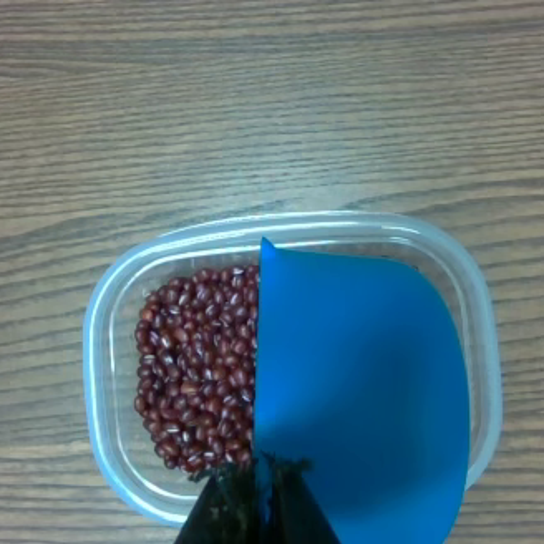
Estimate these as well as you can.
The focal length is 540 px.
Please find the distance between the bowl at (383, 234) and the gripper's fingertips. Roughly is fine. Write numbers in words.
five inches
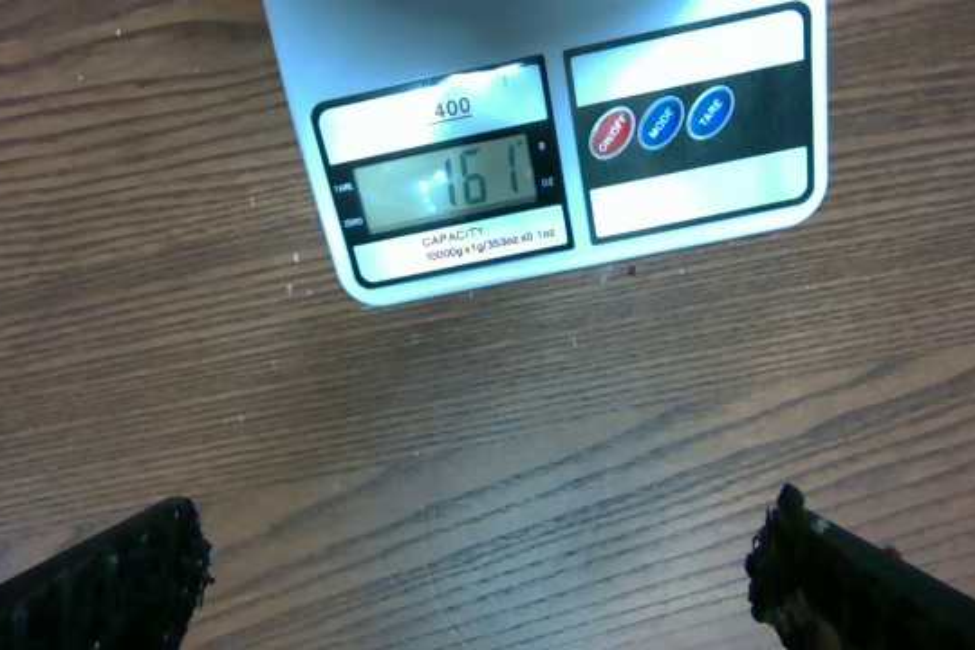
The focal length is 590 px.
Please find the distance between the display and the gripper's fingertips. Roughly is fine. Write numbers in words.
four inches
